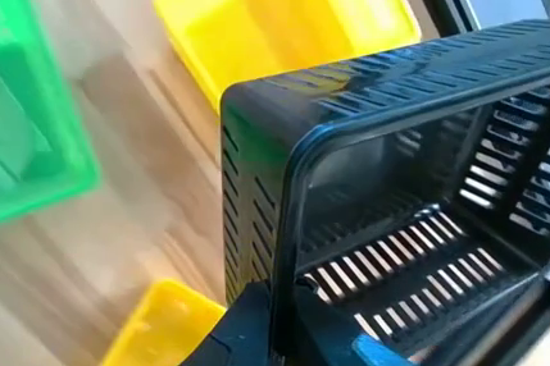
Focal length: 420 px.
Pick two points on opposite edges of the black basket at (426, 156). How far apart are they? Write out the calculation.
Actual size ≈ 10.8 cm
Opposite edges: (427, 41), (433, 341)
Size in pixels = √((433 − 427)² + (341 − 41)²) = 300 px
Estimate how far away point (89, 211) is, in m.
0.289
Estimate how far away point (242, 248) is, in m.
0.118
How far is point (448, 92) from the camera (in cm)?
9.4
